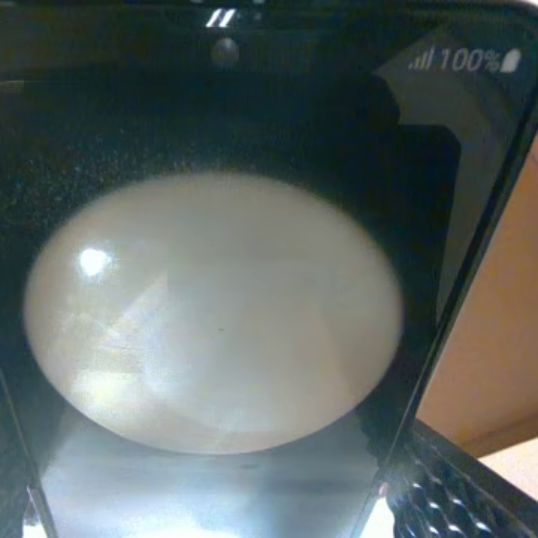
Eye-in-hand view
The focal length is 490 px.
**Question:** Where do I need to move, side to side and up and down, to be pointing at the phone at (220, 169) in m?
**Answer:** right by 0.002, up by 0.056

